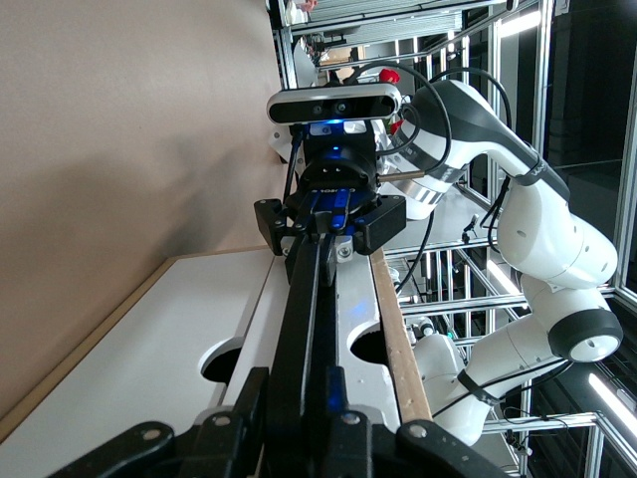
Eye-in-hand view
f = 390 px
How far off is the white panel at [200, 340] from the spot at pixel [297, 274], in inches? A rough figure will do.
Taking depth into account, the spot at pixel [297, 274] and the white panel at [200, 340] are 3 inches apart.
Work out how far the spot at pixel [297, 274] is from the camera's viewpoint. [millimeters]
The z-distance from the camera to the spot at pixel [297, 274] is 204 millimeters.
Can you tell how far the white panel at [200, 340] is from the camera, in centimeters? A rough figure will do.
The distance from the camera to the white panel at [200, 340] is 24 centimeters.
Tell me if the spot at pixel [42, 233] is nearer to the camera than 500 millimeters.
Yep
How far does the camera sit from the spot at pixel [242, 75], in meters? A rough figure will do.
The camera is separated from the spot at pixel [242, 75] by 0.80 meters.
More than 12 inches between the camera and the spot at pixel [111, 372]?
Nope
